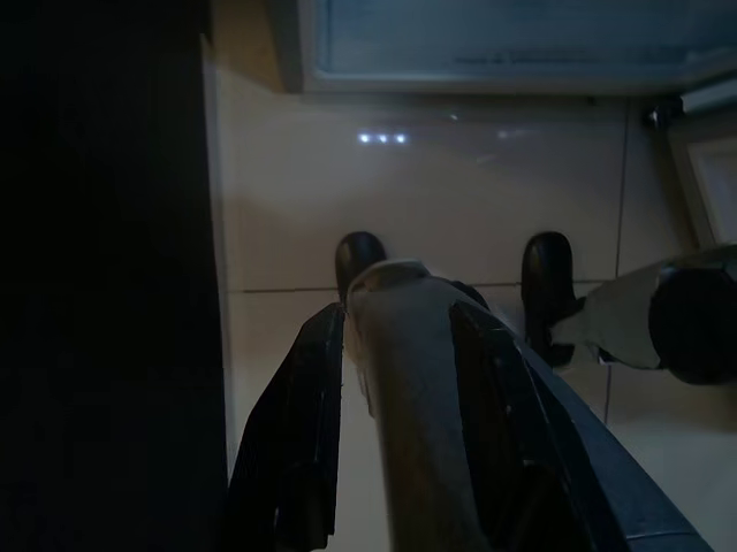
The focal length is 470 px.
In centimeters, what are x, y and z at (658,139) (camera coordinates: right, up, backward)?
(36.9, 17.5, -60.3)

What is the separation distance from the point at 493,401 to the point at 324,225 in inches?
20.22

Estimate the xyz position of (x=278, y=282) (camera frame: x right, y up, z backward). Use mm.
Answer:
(-117, -9, -582)

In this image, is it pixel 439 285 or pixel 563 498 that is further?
pixel 439 285

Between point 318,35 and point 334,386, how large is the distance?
335 mm

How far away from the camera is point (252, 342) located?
588 millimetres

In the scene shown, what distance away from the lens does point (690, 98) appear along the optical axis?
527mm

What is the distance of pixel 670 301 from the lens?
0.317m

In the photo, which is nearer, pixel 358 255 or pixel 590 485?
pixel 590 485

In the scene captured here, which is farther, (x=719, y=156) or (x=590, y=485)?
(x=719, y=156)

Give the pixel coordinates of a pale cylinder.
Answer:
(409, 414)

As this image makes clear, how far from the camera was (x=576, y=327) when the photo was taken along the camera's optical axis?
0.514 meters

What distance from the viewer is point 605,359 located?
1.593ft

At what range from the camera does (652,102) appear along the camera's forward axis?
58.4 centimetres

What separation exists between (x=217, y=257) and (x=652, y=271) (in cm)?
45.3

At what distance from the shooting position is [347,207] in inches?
22.86

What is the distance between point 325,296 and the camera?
59.3 centimetres

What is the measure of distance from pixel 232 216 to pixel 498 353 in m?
0.521
